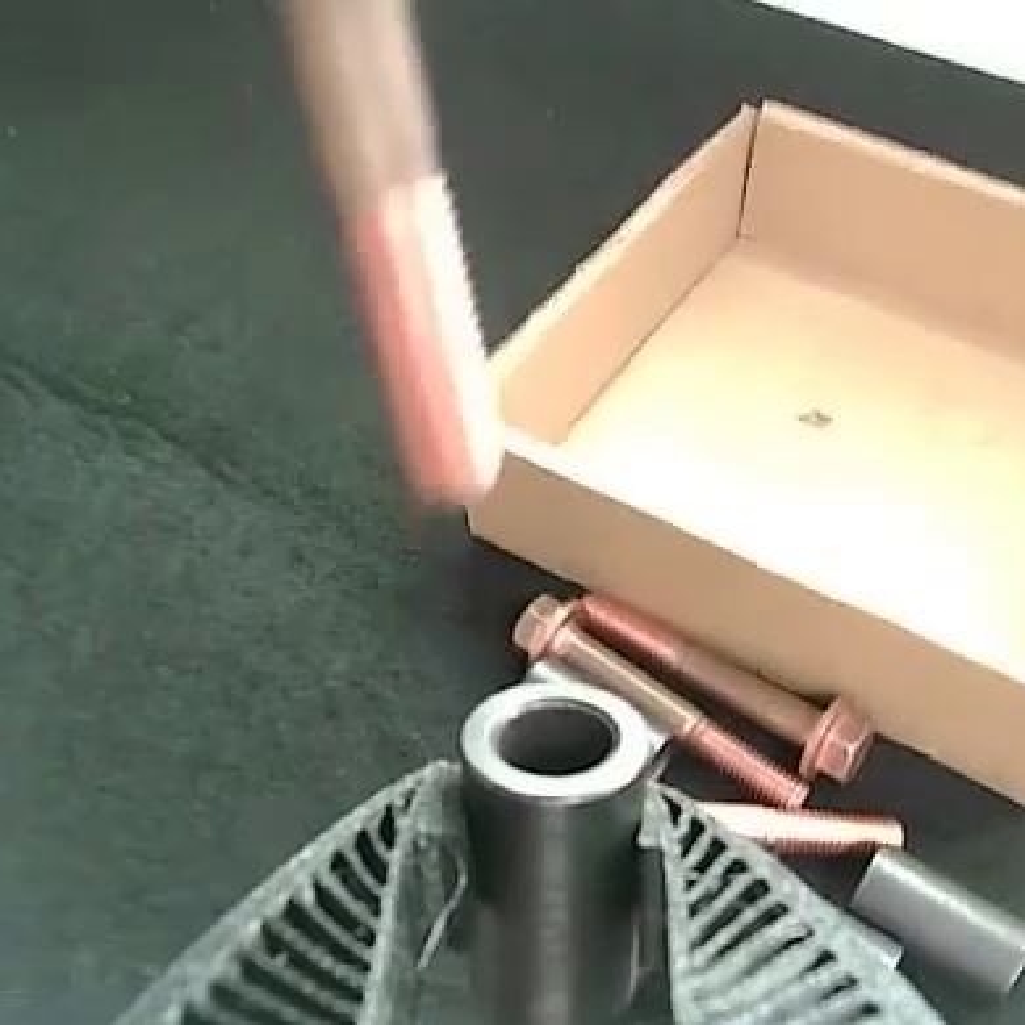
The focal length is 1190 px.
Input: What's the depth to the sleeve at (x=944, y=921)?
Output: 22.6 centimetres.
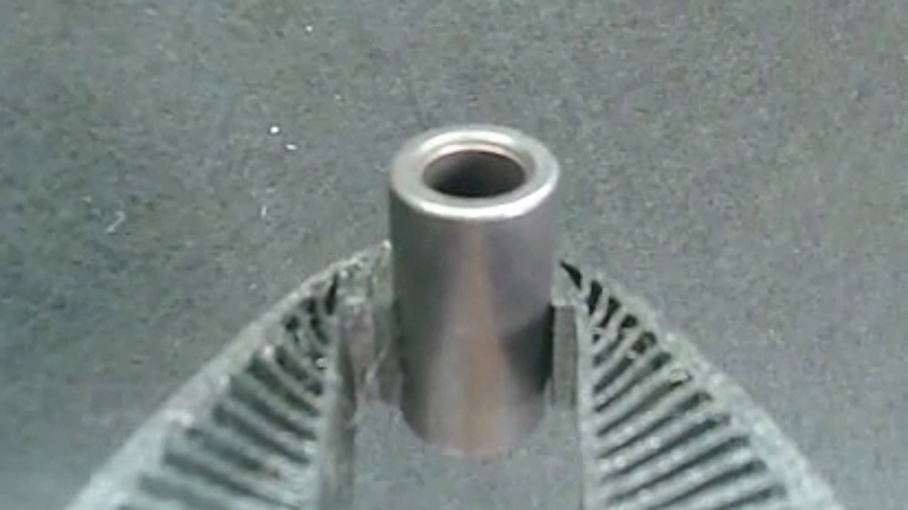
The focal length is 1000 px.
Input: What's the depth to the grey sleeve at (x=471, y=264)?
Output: 11.1 centimetres.
